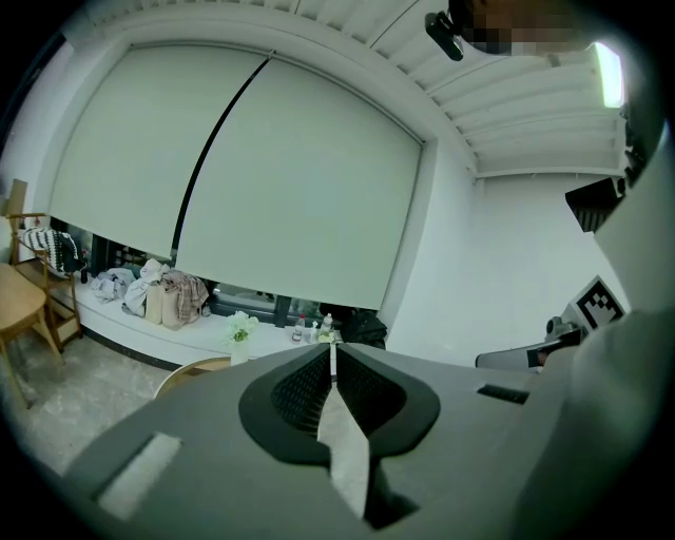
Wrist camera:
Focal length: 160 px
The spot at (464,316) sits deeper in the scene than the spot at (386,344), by 1 ft.
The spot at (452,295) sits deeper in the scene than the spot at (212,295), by 2 ft.
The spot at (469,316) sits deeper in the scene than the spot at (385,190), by 1 ft.
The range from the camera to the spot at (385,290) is 5 ft.
